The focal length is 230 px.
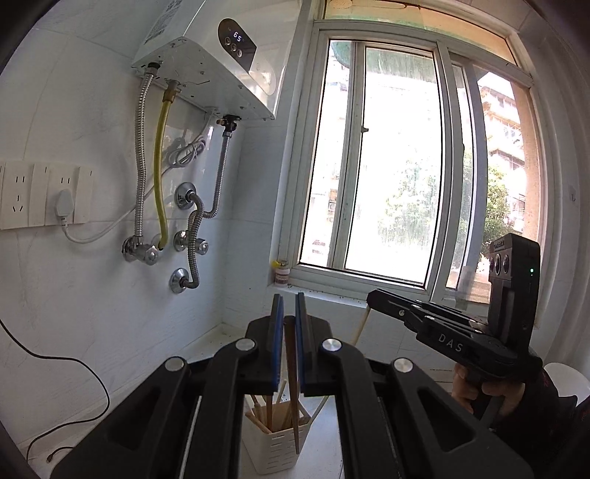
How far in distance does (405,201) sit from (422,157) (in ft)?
0.548

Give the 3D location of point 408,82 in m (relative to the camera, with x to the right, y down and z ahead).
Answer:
(0.428, -0.606, 0.585)

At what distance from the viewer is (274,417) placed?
281mm

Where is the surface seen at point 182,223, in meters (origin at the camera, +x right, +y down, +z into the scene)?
(-0.259, -0.058, 0.494)

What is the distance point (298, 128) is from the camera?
26.27 inches

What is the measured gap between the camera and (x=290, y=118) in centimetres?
62.1

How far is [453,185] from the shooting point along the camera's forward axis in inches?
21.11

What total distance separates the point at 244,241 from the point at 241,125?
1.219ft

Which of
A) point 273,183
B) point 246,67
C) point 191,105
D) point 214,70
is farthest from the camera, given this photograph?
point 273,183

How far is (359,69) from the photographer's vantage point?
62.7 centimetres

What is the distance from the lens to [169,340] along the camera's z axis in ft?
1.623

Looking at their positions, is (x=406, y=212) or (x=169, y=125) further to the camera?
(x=406, y=212)

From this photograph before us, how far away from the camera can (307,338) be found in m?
0.080

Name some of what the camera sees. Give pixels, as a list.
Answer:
- white slotted utensil holder [275, 448]
- dark brown chopstick [292, 387]

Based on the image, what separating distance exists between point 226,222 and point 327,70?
0.674 meters

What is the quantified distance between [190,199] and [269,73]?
13.29 inches

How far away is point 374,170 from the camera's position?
674 mm

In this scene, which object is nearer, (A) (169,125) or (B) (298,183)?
(A) (169,125)
